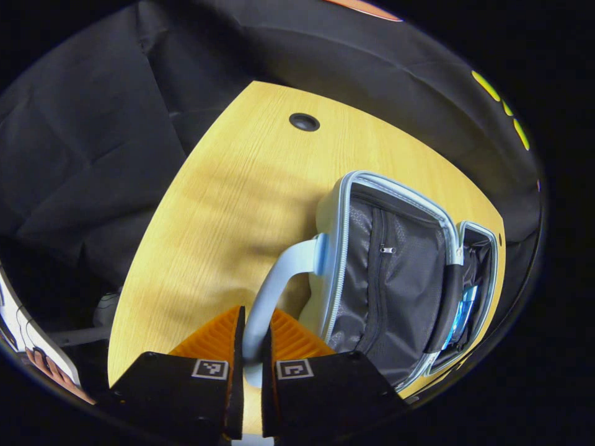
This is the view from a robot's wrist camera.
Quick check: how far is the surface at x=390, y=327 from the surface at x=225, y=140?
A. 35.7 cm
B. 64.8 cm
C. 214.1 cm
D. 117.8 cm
A. 35.7 cm
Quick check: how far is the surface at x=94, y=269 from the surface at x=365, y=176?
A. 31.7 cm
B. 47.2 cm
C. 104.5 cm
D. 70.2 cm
C. 104.5 cm
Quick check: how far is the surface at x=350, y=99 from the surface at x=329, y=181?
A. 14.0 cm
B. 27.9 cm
B. 27.9 cm
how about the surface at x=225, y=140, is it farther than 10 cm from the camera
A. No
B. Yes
B. Yes
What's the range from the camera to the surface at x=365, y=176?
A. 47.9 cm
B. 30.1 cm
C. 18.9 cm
C. 18.9 cm
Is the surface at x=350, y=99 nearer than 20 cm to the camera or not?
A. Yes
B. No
B. No
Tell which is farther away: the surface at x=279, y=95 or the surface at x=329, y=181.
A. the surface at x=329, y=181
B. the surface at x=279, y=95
B. the surface at x=279, y=95
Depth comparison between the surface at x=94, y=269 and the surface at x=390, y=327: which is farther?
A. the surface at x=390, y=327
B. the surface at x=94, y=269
B. the surface at x=94, y=269
